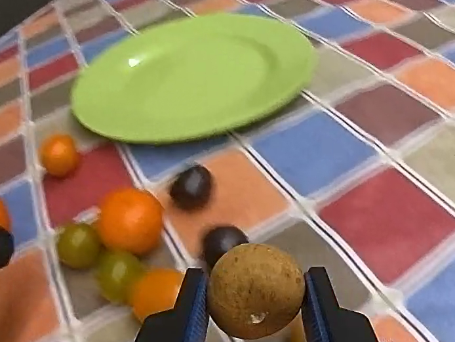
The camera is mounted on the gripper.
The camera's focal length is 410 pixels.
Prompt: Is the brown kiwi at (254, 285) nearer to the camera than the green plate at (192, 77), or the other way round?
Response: brown kiwi

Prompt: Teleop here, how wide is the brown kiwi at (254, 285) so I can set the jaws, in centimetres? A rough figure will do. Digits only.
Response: 3

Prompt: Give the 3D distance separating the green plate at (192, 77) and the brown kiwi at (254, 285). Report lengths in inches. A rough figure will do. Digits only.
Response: 11

